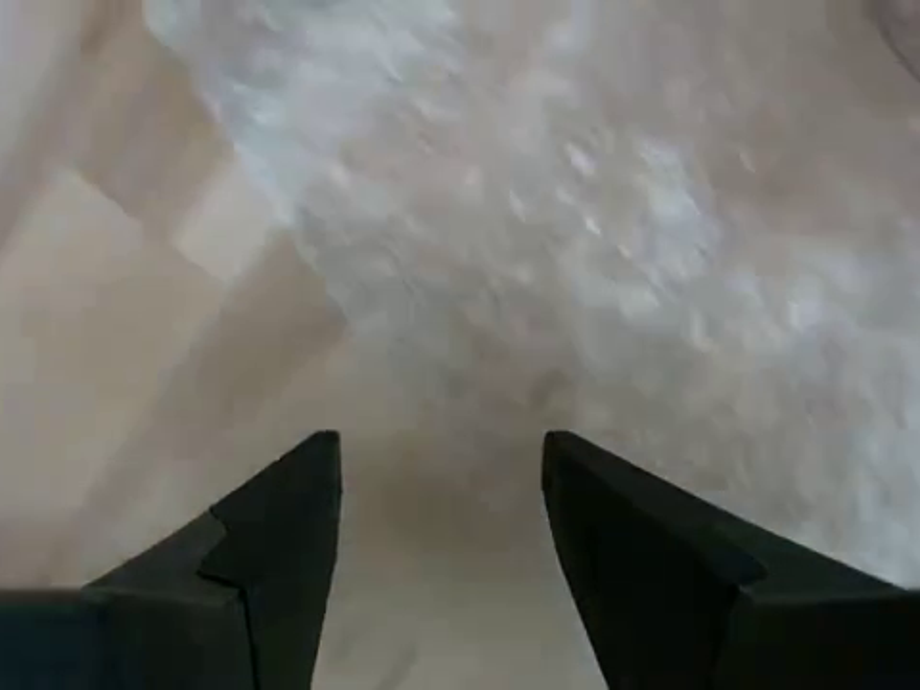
Question: teleop check: sideways distance from claw to the bubble wrap sheet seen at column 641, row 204 (cm)? A rough figure will do.
Answer: right: 4

Question: What is the vertical displacement of the bubble wrap sheet from the gripper axis in the gripper frame (cm)? A rough figure will do.
Answer: up: 4

Question: Report the distance the bubble wrap sheet lies ahead of the fingertips along the gripper's heading. Use cm. A rough figure will do. Digits only.
Answer: 2

